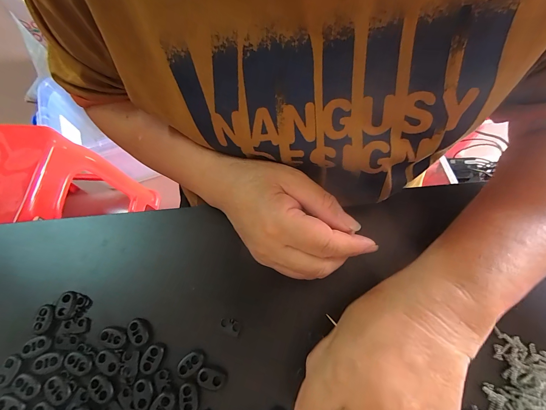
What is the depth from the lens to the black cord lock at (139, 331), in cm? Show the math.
Edges: (138, 318), (138, 347)
Real span across the line of sight: about 2.3 cm
Span in the image = 347 - 318 = 29 px
Focal length: about 270 px
Distance = focal length * real span / span in the image = 270 * 2.3 / 29 = 21.4 cm
